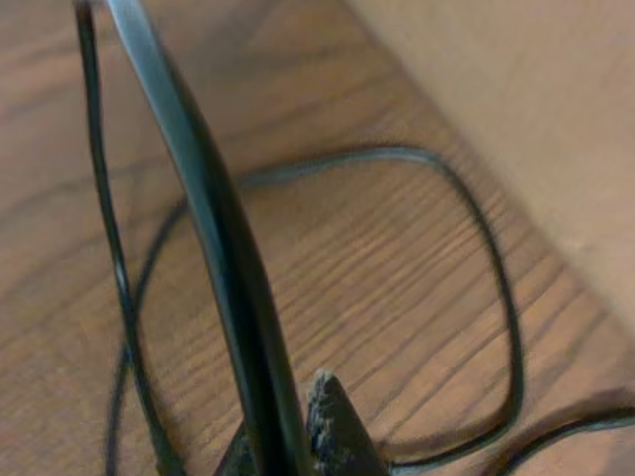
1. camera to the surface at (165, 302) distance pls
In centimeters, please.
I'd say 22.0 centimeters.
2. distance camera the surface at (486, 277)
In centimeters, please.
That's 24.1 centimeters.
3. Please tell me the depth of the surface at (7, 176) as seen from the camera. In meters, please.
0.225 meters or so.
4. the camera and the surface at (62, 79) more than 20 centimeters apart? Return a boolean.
true
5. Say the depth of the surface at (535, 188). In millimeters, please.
Somewhere near 243 millimeters.
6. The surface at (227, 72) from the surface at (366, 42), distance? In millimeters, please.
Roughly 70 millimeters in a straight line.
